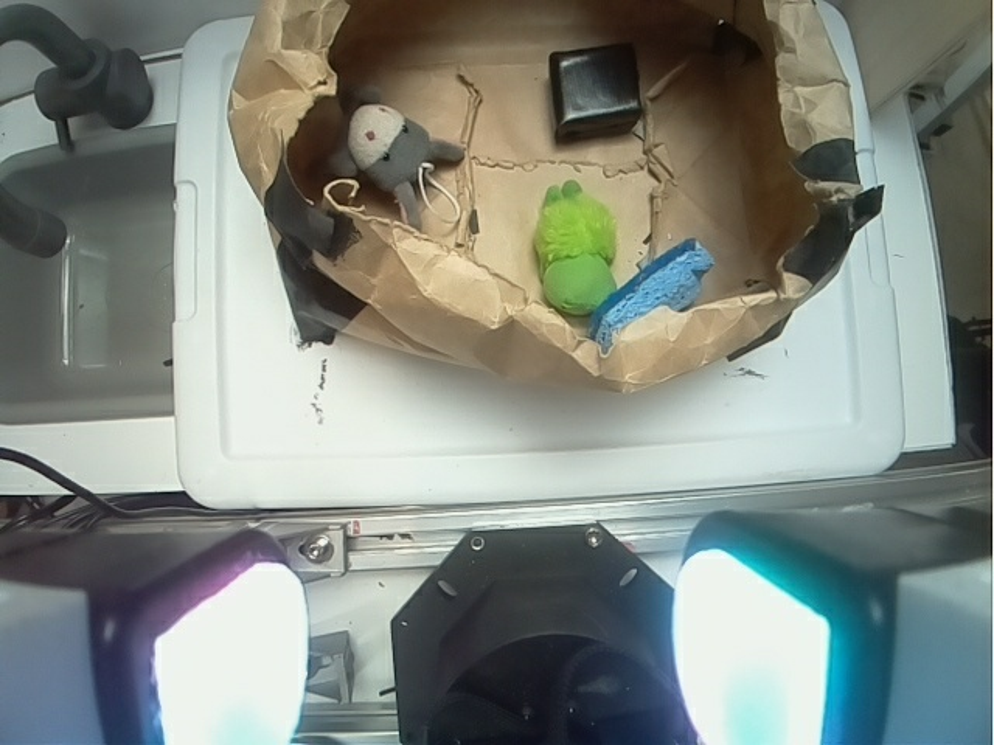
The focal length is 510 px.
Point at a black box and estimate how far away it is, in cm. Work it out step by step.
Pixel: (598, 92)
Opposite edges: (590, 48), (600, 136)
Apparent size = sqrt((600 - 590)^2 + (136 - 48)^2) = 89 px
True size: about 4.7 cm
Depth = focal length * true size / apparent size = 510 * 4.7 / 89 = 26.9 cm
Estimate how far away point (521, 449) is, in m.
0.279
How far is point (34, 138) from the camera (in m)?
0.307
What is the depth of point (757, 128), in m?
0.268
